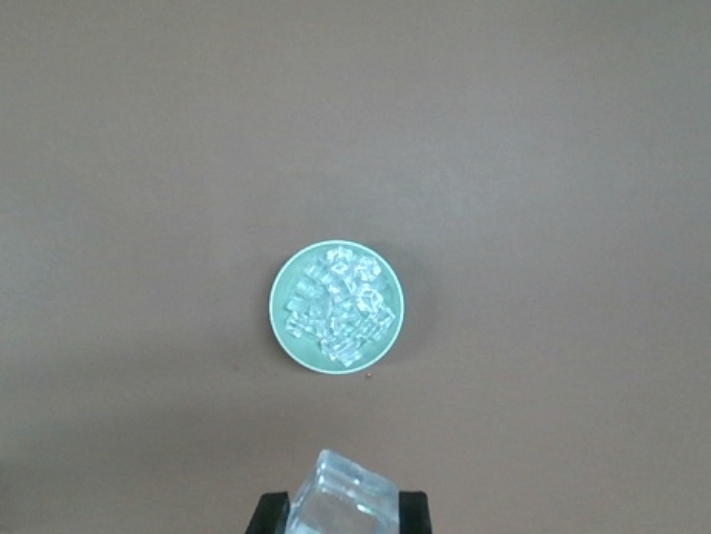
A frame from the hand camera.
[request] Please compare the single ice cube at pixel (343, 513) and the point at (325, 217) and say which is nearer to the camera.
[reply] the single ice cube at pixel (343, 513)
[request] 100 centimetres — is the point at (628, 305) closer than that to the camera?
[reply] yes
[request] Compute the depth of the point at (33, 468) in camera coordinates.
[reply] around 64.4 centimetres
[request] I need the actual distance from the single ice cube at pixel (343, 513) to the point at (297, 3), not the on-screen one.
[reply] around 59.1 centimetres
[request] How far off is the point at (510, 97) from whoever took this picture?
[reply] around 65.0 centimetres
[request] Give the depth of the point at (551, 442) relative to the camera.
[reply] around 65.8 centimetres
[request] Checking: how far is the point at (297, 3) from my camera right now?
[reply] around 64.2 centimetres
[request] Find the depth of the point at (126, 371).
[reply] around 64.5 centimetres
